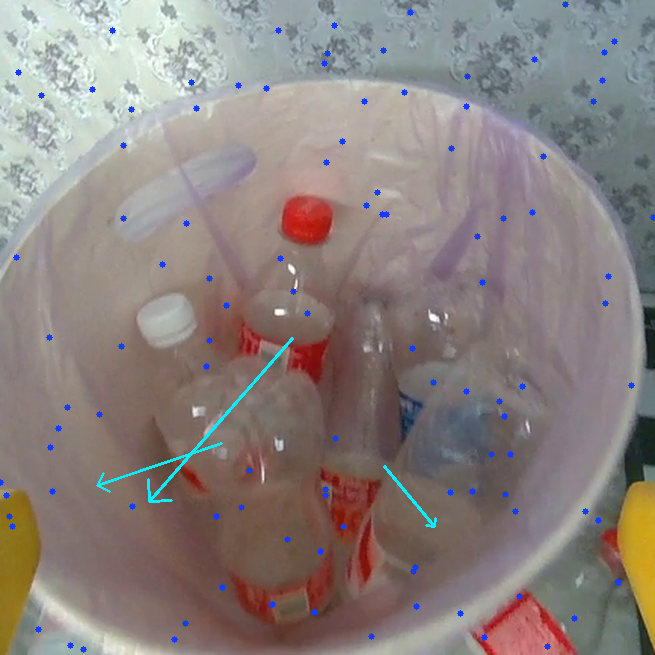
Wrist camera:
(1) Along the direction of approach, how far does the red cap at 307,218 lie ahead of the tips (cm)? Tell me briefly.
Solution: 26.1 cm or so.
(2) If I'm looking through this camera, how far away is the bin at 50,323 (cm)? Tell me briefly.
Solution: Looks like 28.0 cm.
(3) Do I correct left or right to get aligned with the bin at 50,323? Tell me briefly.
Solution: Left!
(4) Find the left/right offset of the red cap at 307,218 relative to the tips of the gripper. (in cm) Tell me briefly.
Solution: Maybe 1.0 cm to the left.
